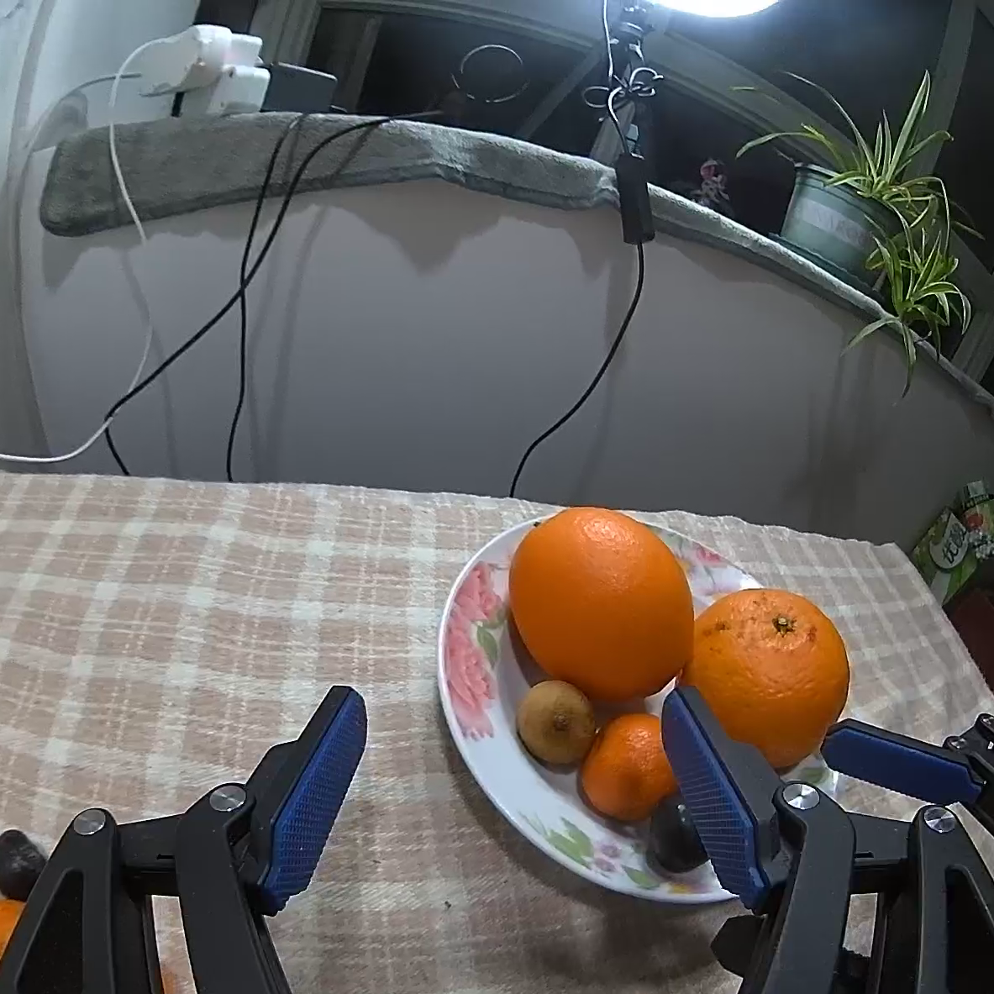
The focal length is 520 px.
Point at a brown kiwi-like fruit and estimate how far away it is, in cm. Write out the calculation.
Pixel: (554, 718)
Opposite edges: (517, 722), (595, 722)
Size in the image = 595 − 517 = 78 px
Real size ≈ 2.6 cm
Distance from the camera = focal length × real size / size in the image = 520 × 2.6 / 78 = 17.3 cm
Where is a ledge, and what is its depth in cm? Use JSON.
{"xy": [484, 165], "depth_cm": 27.0}
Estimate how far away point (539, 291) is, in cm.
35.7
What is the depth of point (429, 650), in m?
0.209
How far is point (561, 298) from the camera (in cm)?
36.4
